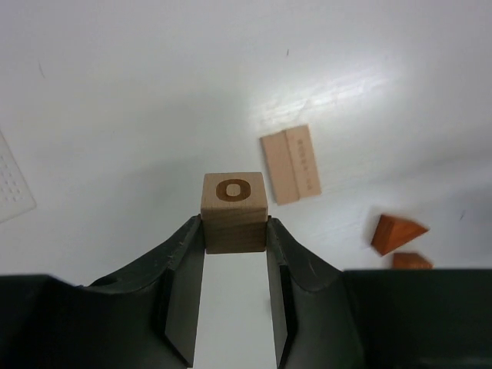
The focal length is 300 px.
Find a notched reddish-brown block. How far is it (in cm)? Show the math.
Pixel: (403, 260)
Opposite edges: (393, 260), (427, 260)
Span in the image = 427 - 393 = 34 px
True span: about 3.6 cm
Depth = focal length * true span / span in the image = 300 * 3.6 / 34 = 31.8 cm
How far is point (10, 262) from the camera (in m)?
0.341
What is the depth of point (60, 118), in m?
0.309
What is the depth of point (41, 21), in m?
0.288
